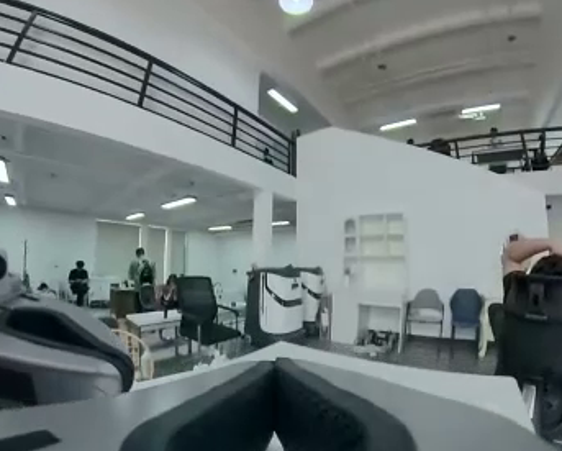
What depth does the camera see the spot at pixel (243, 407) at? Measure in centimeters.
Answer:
7.9 centimeters
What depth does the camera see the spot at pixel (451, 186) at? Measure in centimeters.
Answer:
301.2 centimeters
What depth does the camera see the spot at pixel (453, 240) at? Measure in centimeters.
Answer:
290.6 centimeters
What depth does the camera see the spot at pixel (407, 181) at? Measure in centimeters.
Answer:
333.1 centimeters
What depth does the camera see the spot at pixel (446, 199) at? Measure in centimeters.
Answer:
302.4 centimeters
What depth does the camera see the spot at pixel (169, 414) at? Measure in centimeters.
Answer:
5.8 centimeters
